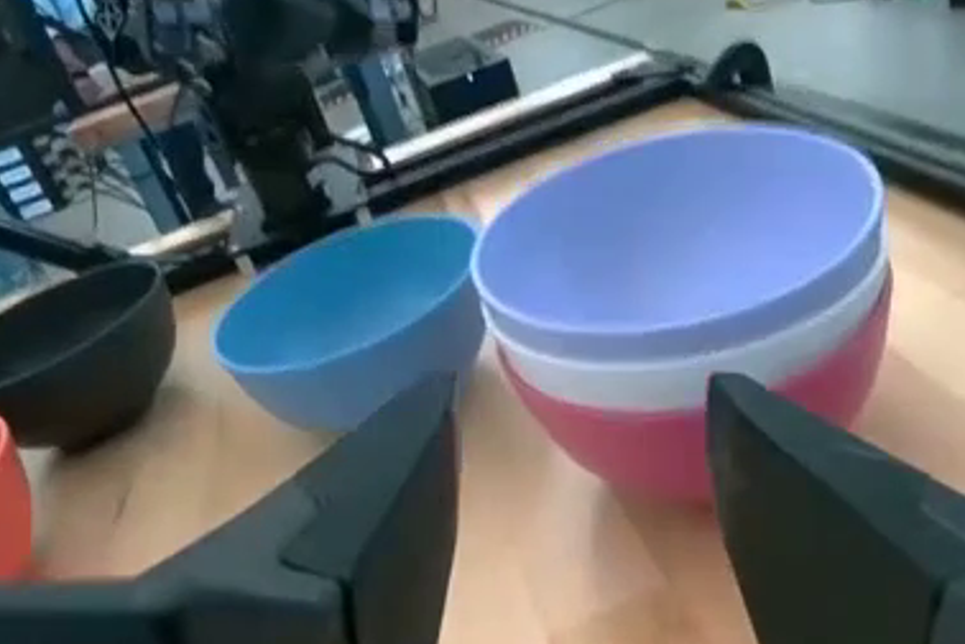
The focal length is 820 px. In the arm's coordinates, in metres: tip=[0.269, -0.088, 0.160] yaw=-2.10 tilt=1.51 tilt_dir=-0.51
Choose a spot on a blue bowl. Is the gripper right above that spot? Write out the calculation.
Blue bowl: at (353, 320)
Where the gripper would land: below the picture
Offset right in the picture ≈ -0.155 m
Offset up in the picture ≈ 0.350 m
Picture right, in the arm's axes = (cos(yaw), sin(yaw)) = (cos(-2.10), sin(-2.10)) = (-0.505, -0.863)
Picture up, in the arm's axes = (-sin(yaw), cos(yaw)) = (0.863, -0.505)
Move = offset right × picture right + offset up × picture up = -0.155 × (-0.505, -0.863) + 0.350 × (0.863, -0.505) = (0.380, -0.043) m
Goal = tip + move = (0.269, -0.088) + (0.380, -0.043) = (0.649, -0.131) m
Length of the move = √(0.380² + (-0.043)²) = 0.382 m
Lined up (within 0.02 m)? 0.382 ≥ 0.02, so no
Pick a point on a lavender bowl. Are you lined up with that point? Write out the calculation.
Lavender bowl: at (700, 238)
Where the gripper would land: below the picture
Offset right in the picture ≈ 0.046 m
Offset up in the picture ≈ 0.252 m
Picture right, in the arm's axes = (cos(yaw), sin(yaw)) = (cos(-2.10), sin(-2.10)) = (-0.505, -0.863)
Picture up, in the arm's axes = (-sin(yaw), cos(yaw)) = (0.863, -0.505)
Move = offset right × picture right + offset up × picture up = 0.046 × (-0.505, -0.863) + 0.252 × (0.863, -0.505) = (0.194, -0.167) m
Goal = tip + move = (0.269, -0.088) + (0.194, -0.167) = (0.463, -0.255) m
Length of the move = √(0.194² + (-0.167)²) = 0.256 m
Lined up (within 0.02 m)? 0.256 ≥ 0.02, so no
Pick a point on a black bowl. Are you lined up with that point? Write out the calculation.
Black bowl: at (57, 366)
Where the gripper would land: below the picture
Offset right in the picture ≈ -0.309 m
Offset up in the picture ≈ 0.304 m
Picture right, in the arm's axes = (cos(yaw), sin(yaw)) = (cos(-2.10), sin(-2.10)) = (-0.505, -0.863)
Picture up, in the arm's axes = (-sin(yaw), cos(yaw)) = (0.863, -0.505)
Move = offset right × picture right + offset up × picture up = -0.309 × (-0.505, -0.863) + 0.304 × (0.863, -0.505) = (0.418, 0.113) m
Goal = tip + move = (0.269, -0.088) + (0.418, 0.113) = (0.687, 0.025) m
Length of the move = √(0.418² + 0.113²) = 0.433 m
Lined up (within 0.02 m)? 0.433 ≥ 0.02, so no
